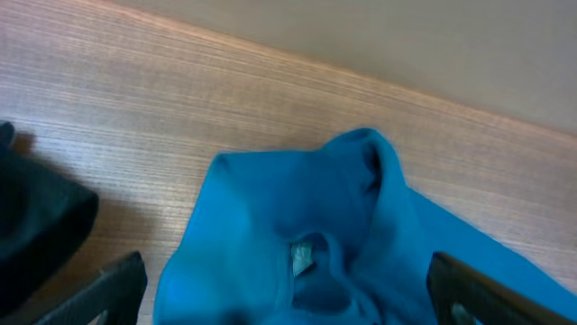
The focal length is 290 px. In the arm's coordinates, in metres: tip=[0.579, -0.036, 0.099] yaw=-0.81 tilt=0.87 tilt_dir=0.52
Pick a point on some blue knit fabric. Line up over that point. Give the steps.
Blue knit fabric: at (327, 197)
Going straight down, the gripper lands at: (242, 274)
Offset right in the picture: about 0.060 m
Offset up in the picture: about 0.055 m
Picture right, in the arm's axes = (cos(yaw), sin(yaw)) = (cos(-0.81), sin(-0.81)) = (0.689, -0.724)
Picture up, in the arm's axes = (-sin(yaw), cos(yaw)) = (0.724, 0.689)
Move = offset right * picture right + offset up * picture up = 0.060 * (0.689, -0.724) + 0.055 * (0.724, 0.689) = (0.081, -0.006) m
Goal = tip + move = (0.579, -0.036) + (0.081, -0.006) = (0.660, -0.042) m
Distance to move = sqrt(0.081^2 + (-0.006)^2) = 0.081 m
Lined up already (within 0.02 m)? 0.081 >= 0.02, so no
